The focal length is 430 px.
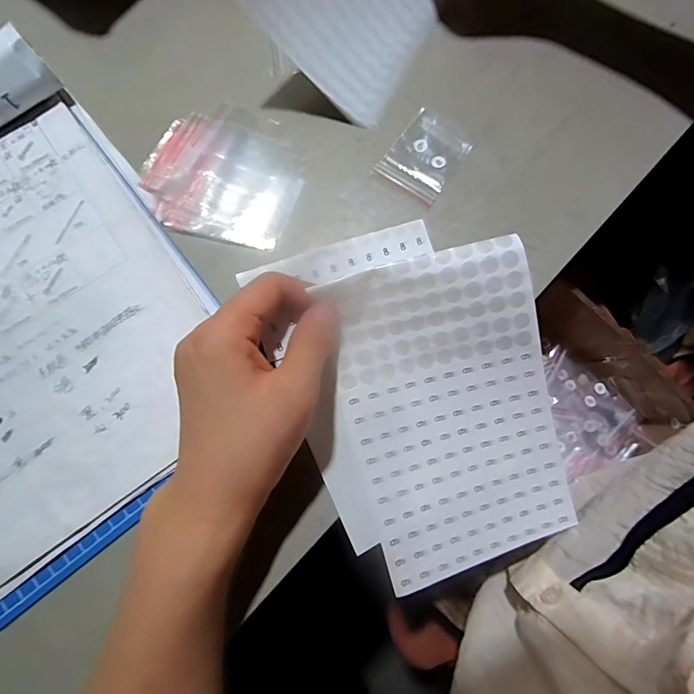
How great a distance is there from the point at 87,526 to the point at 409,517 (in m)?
0.188

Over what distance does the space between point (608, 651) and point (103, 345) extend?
1.070 feet

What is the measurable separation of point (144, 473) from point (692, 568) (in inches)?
11.54

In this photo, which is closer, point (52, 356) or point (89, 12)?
point (52, 356)

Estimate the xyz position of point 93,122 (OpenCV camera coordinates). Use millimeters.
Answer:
(-186, -166, 321)

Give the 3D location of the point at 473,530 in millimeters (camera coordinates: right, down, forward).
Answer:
(79, 113, 268)

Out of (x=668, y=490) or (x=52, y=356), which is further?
(x=52, y=356)

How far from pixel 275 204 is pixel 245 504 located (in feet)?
0.649

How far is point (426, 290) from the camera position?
250 mm

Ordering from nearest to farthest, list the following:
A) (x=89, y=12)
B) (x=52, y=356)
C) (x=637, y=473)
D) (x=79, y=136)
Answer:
(x=637, y=473), (x=52, y=356), (x=79, y=136), (x=89, y=12)

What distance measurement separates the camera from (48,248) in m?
0.297

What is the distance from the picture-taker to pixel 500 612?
295 mm

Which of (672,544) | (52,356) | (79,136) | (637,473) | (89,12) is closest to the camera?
(672,544)

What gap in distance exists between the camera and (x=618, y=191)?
0.294 metres

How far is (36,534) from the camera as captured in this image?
257 millimetres

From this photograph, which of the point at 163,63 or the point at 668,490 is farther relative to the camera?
the point at 163,63

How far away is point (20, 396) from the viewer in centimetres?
27.6

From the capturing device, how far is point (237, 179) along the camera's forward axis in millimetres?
303

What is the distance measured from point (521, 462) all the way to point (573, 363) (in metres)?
0.173

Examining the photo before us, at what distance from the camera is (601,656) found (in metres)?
0.209

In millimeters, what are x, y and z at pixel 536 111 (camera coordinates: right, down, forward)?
(139, -173, 306)

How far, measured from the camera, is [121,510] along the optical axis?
0.266 meters

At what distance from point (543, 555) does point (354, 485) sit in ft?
0.426
